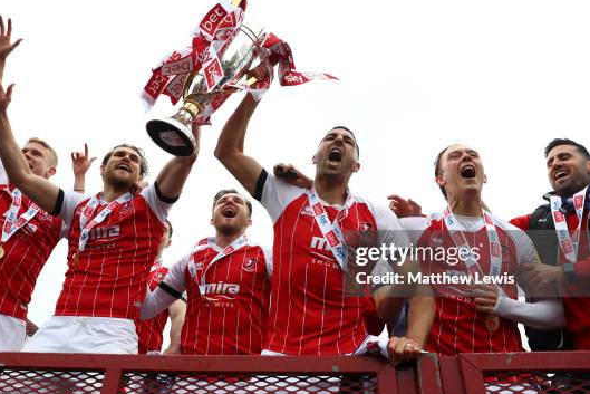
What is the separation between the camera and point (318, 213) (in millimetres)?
3708

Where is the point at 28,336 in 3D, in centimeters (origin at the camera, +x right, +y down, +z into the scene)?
(-308, 161, 664)

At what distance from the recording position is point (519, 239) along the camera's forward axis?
12.3 feet

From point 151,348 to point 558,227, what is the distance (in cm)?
362

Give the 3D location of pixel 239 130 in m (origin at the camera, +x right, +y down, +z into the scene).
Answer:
(-0.38, -0.46, 3.96)

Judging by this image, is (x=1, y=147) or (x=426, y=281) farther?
(x=1, y=147)

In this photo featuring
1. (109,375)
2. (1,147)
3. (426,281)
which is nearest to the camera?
(109,375)

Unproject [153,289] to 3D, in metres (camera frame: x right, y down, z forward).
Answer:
(-1.30, 0.85, 5.29)

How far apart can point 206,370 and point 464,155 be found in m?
2.76

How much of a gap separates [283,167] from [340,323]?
115 cm

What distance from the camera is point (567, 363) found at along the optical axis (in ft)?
6.93

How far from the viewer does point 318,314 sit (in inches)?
131

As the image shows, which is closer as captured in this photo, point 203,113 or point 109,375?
point 109,375

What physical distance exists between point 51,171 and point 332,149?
2639mm

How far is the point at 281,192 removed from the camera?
3.87 metres

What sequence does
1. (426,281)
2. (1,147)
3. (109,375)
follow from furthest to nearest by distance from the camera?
(1,147) → (426,281) → (109,375)

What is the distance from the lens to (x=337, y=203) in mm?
3898

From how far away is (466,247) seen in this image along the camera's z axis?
363 cm

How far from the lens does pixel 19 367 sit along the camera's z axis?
7.42 feet

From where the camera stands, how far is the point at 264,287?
177 inches

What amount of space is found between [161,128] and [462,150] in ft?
7.28

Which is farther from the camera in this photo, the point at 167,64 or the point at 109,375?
the point at 167,64

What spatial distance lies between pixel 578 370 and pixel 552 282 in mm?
1406
